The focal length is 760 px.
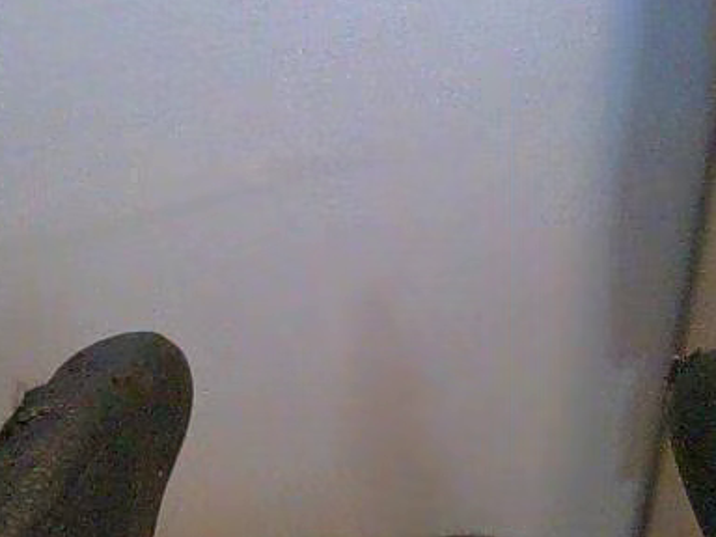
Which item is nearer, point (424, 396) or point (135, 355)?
point (135, 355)

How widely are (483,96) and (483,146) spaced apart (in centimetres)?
3.8

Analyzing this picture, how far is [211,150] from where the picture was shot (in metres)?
0.512

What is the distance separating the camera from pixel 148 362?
0.295 feet

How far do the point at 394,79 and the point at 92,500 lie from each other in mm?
490

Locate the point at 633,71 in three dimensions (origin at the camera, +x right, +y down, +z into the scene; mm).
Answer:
(210, -150, 590)

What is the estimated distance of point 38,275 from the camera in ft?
1.666

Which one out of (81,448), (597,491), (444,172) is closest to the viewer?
(81,448)

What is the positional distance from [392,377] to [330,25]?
0.291 metres

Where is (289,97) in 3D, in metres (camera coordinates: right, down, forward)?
(-0.045, -0.112, 0.515)

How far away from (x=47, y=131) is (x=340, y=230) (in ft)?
0.685

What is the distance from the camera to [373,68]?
52.5 cm

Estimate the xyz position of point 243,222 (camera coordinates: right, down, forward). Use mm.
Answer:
(-81, -31, 542)

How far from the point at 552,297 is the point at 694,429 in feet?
1.922

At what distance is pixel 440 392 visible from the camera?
0.671 meters

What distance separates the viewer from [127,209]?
0.510 metres

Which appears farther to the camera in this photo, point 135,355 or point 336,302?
point 336,302

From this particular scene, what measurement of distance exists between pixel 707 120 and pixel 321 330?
0.360 m

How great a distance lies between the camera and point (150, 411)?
85mm

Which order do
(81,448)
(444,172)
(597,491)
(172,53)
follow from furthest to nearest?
1. (597,491)
2. (444,172)
3. (172,53)
4. (81,448)

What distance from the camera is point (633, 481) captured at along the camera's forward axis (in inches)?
32.00

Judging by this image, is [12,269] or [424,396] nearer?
[12,269]

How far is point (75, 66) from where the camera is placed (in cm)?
46.5
